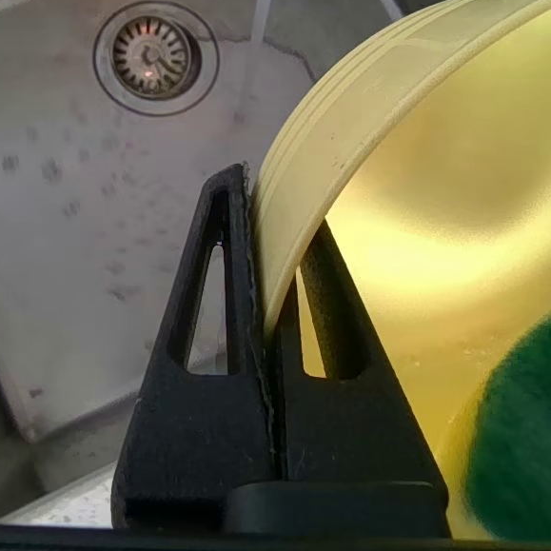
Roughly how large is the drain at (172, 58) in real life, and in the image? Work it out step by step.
Physical span: about 11.5 cm
Opposite edges: (94, 58), (218, 58)
Apparent span = 218 - 94 = 124 px
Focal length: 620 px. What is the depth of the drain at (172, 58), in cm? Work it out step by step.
Distance = focal length * physical span / apparent span = 620 * 11.5 / 124 = 57.5 cm
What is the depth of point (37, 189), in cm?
54.0
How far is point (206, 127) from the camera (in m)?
0.56
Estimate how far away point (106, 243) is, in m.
0.53
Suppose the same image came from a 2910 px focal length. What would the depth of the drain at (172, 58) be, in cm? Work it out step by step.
Distance = focal length * physical span / apparent span = 2910 * 11.5 / 124 = 269.9 cm
